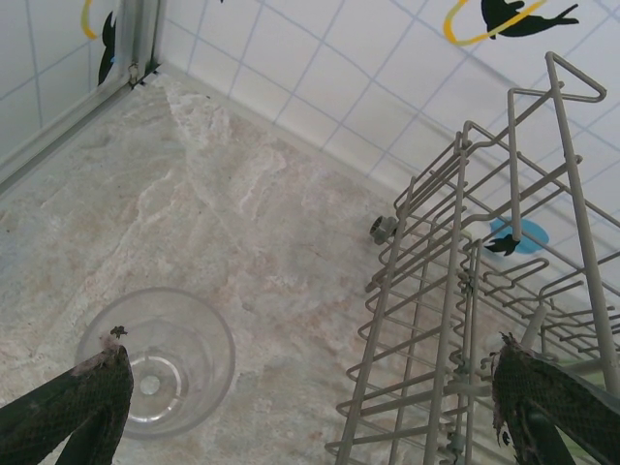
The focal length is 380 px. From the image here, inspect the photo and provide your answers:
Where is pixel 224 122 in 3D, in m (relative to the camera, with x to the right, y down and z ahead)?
(-0.102, -0.135, 0.457)

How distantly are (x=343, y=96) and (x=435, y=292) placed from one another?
0.263 metres

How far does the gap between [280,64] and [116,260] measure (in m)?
0.297

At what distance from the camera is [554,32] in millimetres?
361

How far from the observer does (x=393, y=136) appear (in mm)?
489

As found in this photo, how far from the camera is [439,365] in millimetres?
197

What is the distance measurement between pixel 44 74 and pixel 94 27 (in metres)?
0.078

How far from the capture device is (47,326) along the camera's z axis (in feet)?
0.893

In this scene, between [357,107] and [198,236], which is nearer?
[198,236]

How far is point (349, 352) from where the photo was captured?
36.4 centimetres

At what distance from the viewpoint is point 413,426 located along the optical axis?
0.350 metres

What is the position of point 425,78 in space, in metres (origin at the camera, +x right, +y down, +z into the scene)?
(0.132, -0.175, 0.425)

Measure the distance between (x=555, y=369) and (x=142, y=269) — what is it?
31.3 centimetres

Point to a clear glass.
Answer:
[156, 372]

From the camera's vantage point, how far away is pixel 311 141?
525 mm

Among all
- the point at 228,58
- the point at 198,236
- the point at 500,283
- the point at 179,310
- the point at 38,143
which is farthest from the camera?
the point at 500,283

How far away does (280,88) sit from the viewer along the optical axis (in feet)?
1.584

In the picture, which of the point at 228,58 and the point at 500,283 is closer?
the point at 228,58
